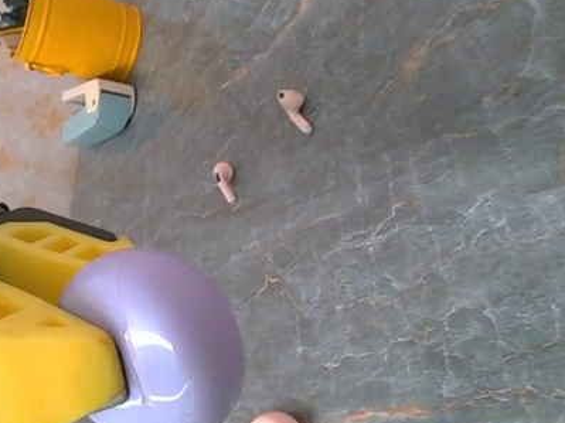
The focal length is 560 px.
Measured from the camera, the purple case at x=157, y=351 is 4in away.
In the real scene, the point at x=378, y=372 and the purple case at x=157, y=351 are separated by 7in, point to point.
Comparing the point at x=366, y=341 and the point at x=561, y=255, the more distant object is the point at x=366, y=341.
The range from the camera to the point at x=271, y=416 is 12in.
From the viewpoint of this photo, the point at x=408, y=416 is 10in away.
From the lens, the point at x=486, y=385 is about 9in away.
